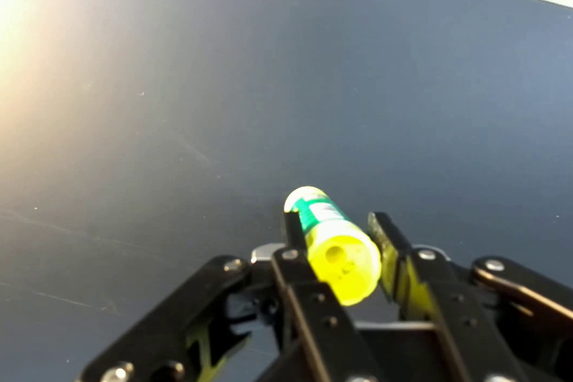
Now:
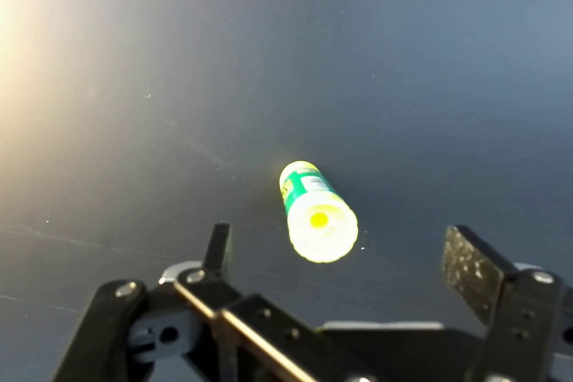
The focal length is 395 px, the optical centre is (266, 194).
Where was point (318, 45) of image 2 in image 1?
[307, 56]
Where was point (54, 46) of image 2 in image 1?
[55, 40]
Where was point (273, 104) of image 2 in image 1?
[262, 110]
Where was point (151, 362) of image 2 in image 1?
on the gripper
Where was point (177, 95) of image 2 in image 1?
[170, 94]
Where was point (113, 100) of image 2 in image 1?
[108, 96]
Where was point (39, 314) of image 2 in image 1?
[22, 299]
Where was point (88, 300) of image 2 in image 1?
[71, 288]
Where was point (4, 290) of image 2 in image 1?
out of view
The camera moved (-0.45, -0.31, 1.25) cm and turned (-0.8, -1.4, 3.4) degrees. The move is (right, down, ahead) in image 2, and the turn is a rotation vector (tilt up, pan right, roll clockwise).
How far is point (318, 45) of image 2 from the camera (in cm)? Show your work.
Match in image 1: (307, 56)
Lens distortion: small
Without the rotation = (307, 56) rotated by (0.8, 1.4, -3.4) degrees = (309, 47)
Disparity in x = 309 - 318 = -9 px, too small to triangulate
Estimated depth ≈ 26.7 cm
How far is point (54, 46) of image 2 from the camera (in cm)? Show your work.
Match in image 1: (55, 40)
Lens distortion: small
Without the rotation = (55, 40) rotated by (0.8, 1.4, -3.4) degrees = (57, 48)
Disparity in x = 57 - 54 = 3 px, too small to triangulate
Estimated depth ≈ 26.5 cm
